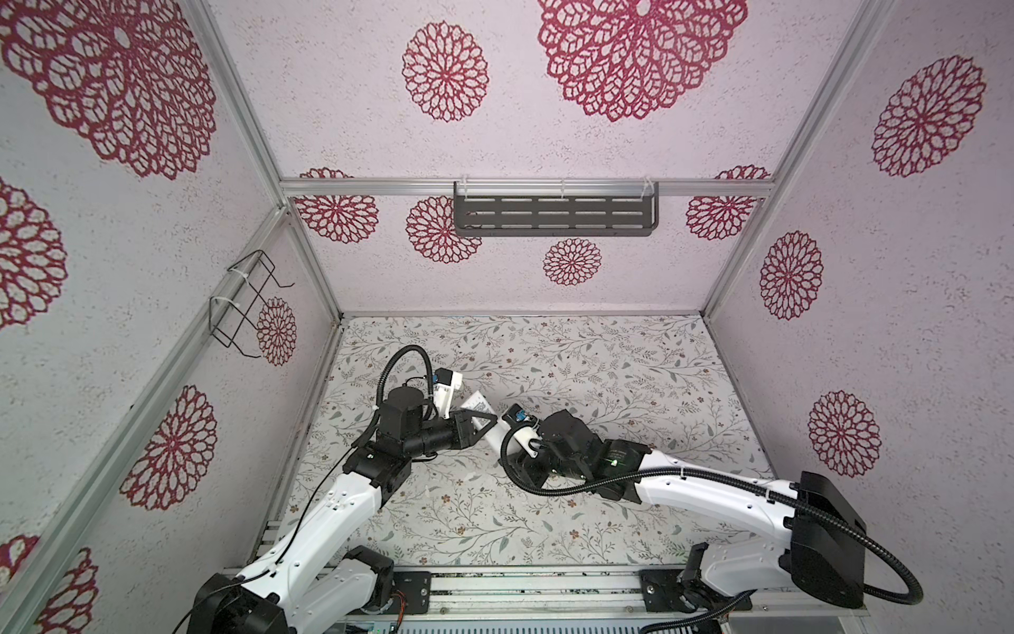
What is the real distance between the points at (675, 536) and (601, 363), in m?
0.470
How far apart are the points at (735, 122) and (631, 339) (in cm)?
57.6
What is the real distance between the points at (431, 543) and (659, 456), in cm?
51.8
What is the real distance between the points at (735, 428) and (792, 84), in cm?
76.0
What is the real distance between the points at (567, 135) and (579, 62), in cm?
13.6
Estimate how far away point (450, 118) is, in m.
0.844
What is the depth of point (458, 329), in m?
1.202
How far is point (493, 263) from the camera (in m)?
1.144
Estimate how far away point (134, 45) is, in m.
0.595
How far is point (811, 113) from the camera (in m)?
0.823
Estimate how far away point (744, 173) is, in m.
0.942
